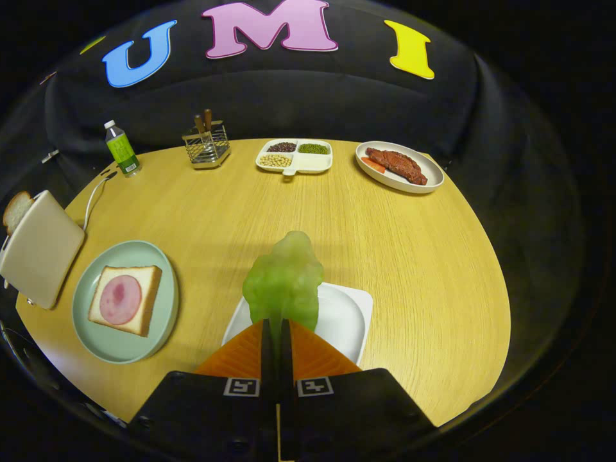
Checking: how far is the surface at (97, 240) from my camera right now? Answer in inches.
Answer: 10.4
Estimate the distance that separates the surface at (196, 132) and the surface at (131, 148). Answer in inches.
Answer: 10.7
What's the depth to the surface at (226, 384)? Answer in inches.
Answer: 2.1
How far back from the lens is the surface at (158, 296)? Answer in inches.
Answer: 7.8
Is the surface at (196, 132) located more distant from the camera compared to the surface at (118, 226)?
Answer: Yes.
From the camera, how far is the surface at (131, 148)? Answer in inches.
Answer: 15.6
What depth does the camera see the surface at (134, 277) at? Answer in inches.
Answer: 7.5
